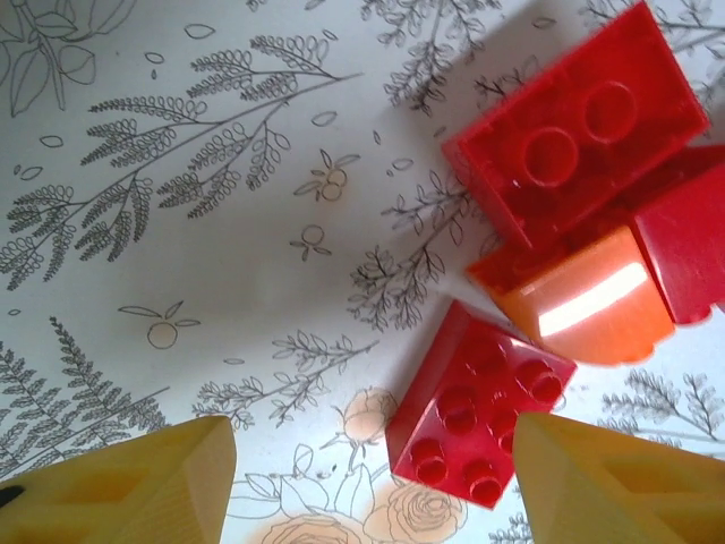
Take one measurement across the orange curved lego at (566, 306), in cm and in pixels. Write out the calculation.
True size ≈ 3.0 cm
Edges: (520, 328), (647, 269)
Apparent size = sqrt((647 - 520)^2 + (328 - 269)^2) = 140 px
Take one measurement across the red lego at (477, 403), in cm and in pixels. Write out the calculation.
True size ≈ 4.5 cm
Edges: (434, 486), (513, 336)
Apparent size = sqrt((513 - 434)^2 + (486 - 336)^2) = 170 px
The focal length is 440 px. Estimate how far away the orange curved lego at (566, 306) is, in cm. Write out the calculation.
Depth = focal length * true size / apparent size = 440 * 3.0 / 140 = 9.4 cm
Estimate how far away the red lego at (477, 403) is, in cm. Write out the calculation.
Depth = focal length * true size / apparent size = 440 * 4.5 / 170 = 11.6 cm
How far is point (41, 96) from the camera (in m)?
0.11
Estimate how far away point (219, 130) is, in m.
0.11
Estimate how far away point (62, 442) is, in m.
0.13
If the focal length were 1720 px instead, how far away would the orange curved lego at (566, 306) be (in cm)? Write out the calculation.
Depth = focal length * true size / apparent size = 1720 * 3.0 / 140 = 36.9 cm
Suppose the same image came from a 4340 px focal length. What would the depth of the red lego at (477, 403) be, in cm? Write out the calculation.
Depth = focal length * true size / apparent size = 4340 * 4.5 / 170 = 114.9 cm
